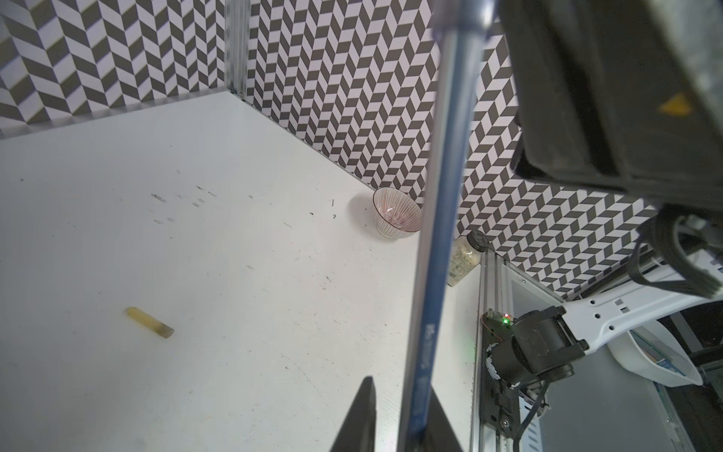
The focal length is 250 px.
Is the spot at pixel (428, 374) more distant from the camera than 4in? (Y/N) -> N
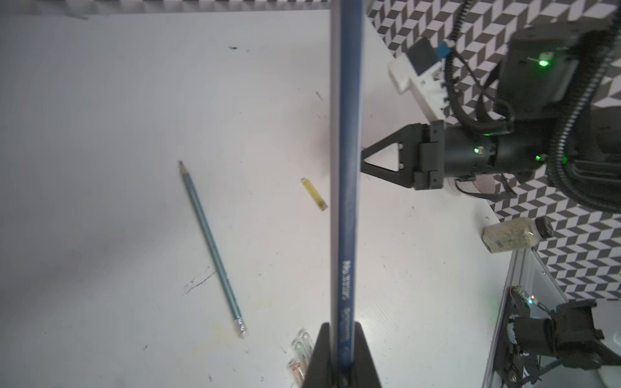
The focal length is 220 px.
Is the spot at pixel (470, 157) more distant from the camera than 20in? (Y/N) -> N
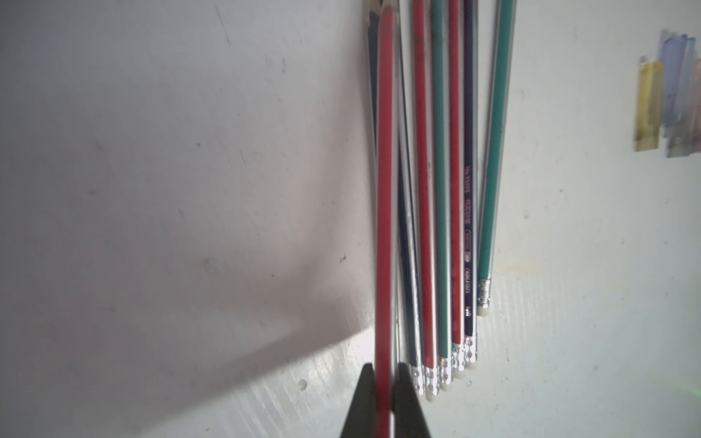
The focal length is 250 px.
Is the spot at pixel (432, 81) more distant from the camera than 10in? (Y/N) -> N
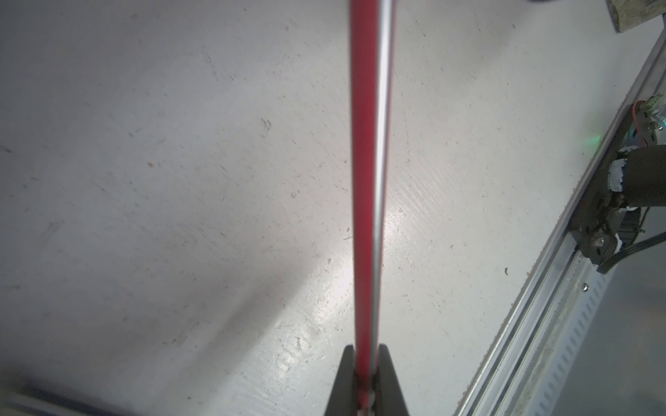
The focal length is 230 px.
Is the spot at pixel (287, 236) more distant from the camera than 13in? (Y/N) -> N
